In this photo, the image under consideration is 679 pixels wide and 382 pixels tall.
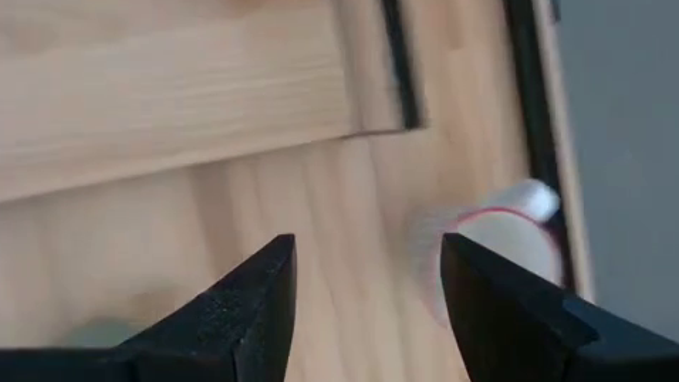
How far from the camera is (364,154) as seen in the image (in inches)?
14.92

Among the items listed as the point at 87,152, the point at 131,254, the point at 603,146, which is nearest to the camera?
the point at 87,152

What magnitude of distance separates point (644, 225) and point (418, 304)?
1267mm

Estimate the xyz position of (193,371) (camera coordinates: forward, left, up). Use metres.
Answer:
(0.047, 0.015, -0.018)

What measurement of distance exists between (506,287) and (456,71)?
335mm

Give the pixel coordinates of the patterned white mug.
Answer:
(503,247)

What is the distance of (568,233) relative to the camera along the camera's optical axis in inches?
15.49

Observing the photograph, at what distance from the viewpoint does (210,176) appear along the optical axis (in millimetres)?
366

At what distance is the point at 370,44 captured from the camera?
14.28 inches

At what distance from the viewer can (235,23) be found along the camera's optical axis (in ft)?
1.05

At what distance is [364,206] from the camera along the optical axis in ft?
1.25

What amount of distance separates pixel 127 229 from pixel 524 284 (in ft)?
1.13

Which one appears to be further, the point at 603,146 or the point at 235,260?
the point at 603,146

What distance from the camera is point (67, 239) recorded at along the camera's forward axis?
35.6 centimetres

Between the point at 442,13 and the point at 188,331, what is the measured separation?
0.37 metres

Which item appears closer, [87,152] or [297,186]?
[87,152]

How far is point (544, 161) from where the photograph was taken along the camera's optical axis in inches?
15.19

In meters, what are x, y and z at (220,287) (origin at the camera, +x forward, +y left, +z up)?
(0.076, 0.020, -0.016)
